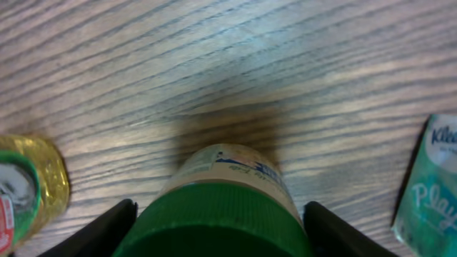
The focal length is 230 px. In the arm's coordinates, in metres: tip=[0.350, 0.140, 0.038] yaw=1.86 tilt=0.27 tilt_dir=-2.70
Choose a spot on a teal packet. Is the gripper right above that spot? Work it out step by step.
Teal packet: pixel (424, 228)
Spot straight below the gripper: (229, 172)
Offset right in the picture ≈ 0.097 m
Offset up in the picture ≈ -0.017 m
Picture right, in the arm's axes = (cos(yaw), sin(yaw)) = (cos(1.86), sin(1.86)) = (-0.285, 0.958)
Picture up, in the arm's axes = (-sin(yaw), cos(yaw)) = (-0.958, -0.285)
Move = offset right × picture right + offset up × picture up = 0.097 × (-0.285, 0.958) + (-0.017) × (-0.958, -0.285) = (-0.011, 0.098) m
Goal = tip + move = (0.350, 0.140) + (-0.011, 0.098) = (0.339, 0.238) m
Length of the move = √((-0.011)² + 0.098²) = 0.099 m
Lined up (within 0.02 m)? 0.099 ≥ 0.02, so no
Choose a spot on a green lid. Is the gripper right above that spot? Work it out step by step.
Green lid: pixel (211, 220)
Spot straight below the gripper: (229, 172)
Offset right in the picture ≈ -0.002 m
Offset up in the picture ≈ 0.017 m, ignoring height (the point only appears below the landing spot because of the viewpoint)
Picture right, in the arm's axes = (cos(yaw), sin(yaw)) = (cos(1.86), sin(1.86)) = (-0.285, 0.958)
Picture up, in the arm's axes = (-sin(yaw), cos(yaw)) = (-0.958, -0.285)
Move = offset right × picture right + offset up × picture up = -0.002 × (-0.285, 0.958) + 0.017 × (-0.958, -0.285) = (-0.016, -0.007) m
Goal = tip + move = (0.350, 0.140) + (-0.016, -0.007) = (0.334, 0.133) m
Length of the move = √((-0.016)² + (-0.007)²) = 0.017 m
Lined up (within 0.02 m)? 0.017 < 0.02, so yes
